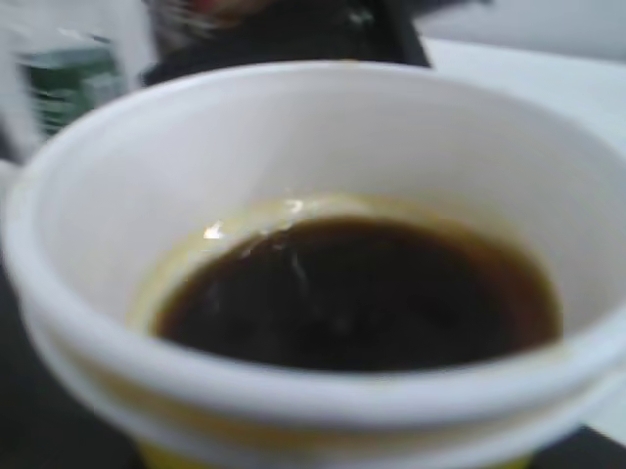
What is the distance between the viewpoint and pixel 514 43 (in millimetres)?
690
